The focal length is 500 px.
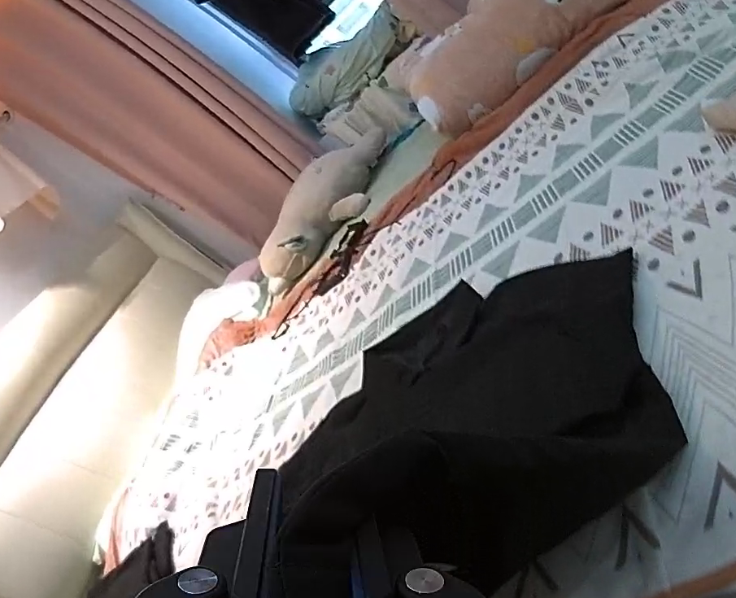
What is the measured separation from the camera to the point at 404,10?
5.084 ft

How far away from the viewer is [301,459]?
65.2 centimetres

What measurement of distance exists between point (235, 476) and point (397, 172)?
982mm

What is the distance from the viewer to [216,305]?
171.9 cm

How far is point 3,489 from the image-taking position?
97.8 centimetres

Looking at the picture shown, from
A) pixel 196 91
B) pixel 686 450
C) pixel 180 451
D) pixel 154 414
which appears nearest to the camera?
pixel 686 450

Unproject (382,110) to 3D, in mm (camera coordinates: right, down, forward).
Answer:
(67, -699, 1766)

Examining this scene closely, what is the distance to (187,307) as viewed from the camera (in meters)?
1.86

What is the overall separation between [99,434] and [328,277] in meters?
0.82

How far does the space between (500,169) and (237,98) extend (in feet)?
4.01

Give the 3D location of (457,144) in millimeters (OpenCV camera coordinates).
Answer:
(205, -348, 1080)

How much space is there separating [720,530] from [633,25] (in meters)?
0.88

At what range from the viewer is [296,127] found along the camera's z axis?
6.000ft

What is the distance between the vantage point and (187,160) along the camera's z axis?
74.55 inches

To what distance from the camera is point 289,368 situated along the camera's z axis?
100.8cm

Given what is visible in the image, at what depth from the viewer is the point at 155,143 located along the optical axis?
72.83 inches

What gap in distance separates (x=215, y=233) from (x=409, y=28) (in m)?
1.18

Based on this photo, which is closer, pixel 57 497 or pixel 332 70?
pixel 57 497

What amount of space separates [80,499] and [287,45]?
74.33 inches

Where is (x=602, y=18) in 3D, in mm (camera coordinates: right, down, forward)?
(541, -639, 911)

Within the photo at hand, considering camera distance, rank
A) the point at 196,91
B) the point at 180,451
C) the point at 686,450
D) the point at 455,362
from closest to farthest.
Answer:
the point at 686,450
the point at 455,362
the point at 180,451
the point at 196,91

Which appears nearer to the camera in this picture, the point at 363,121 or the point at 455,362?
the point at 455,362

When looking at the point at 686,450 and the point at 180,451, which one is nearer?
the point at 686,450
